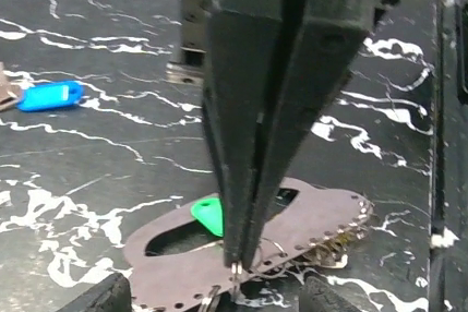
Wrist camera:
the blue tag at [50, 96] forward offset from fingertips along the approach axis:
205 mm
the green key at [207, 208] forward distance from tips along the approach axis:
108 mm
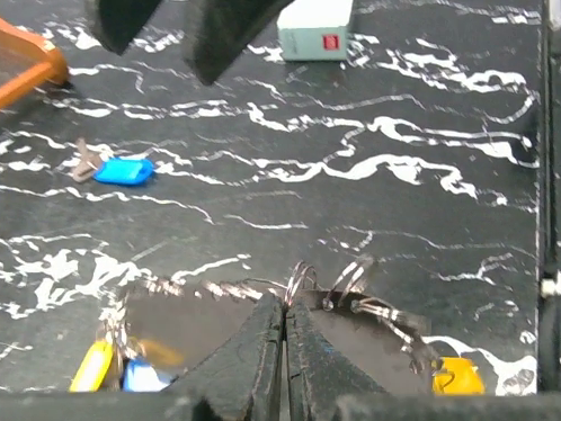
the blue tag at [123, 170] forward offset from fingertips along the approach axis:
180 mm
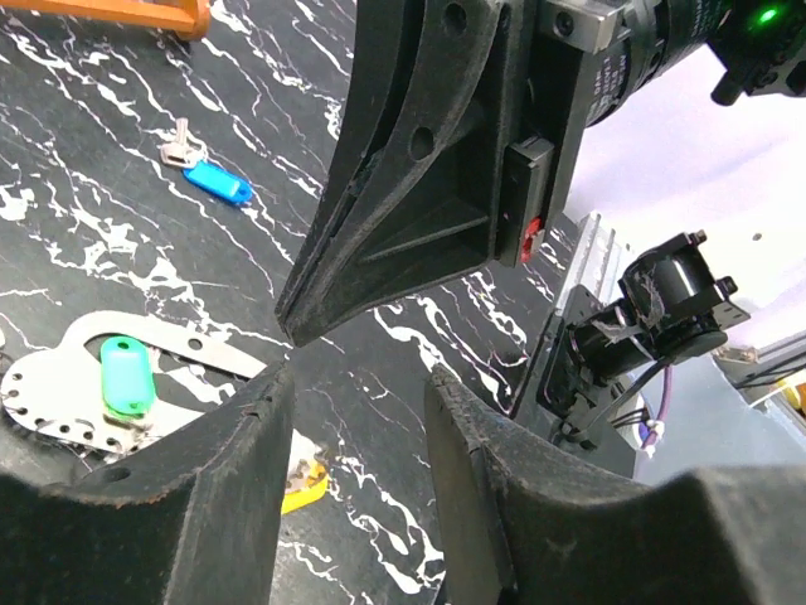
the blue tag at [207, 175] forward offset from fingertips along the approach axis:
225 mm
